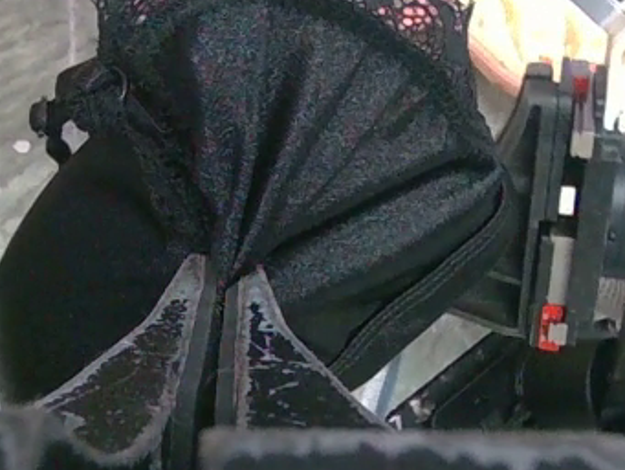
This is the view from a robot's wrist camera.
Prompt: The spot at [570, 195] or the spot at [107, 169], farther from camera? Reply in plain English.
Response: Measured from the camera, the farther of the spot at [570, 195] and the spot at [107, 169] is the spot at [570, 195].

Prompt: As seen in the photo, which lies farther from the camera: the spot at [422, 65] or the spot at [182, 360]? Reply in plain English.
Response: Of the pair the spot at [422, 65] and the spot at [182, 360], the one farther out is the spot at [422, 65].

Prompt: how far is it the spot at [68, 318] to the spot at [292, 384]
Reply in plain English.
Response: The spot at [68, 318] and the spot at [292, 384] sit about 0.077 m from each other.

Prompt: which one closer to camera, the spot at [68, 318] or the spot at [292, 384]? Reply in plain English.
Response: Between the spot at [68, 318] and the spot at [292, 384], the one more in the foreground is the spot at [292, 384].

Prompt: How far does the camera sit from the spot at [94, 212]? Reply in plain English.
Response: In this image, the depth of the spot at [94, 212] is roughly 0.153 m.

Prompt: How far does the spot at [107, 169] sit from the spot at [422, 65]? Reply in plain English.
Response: The distance separating the spot at [422, 65] and the spot at [107, 169] is roughly 0.064 m.

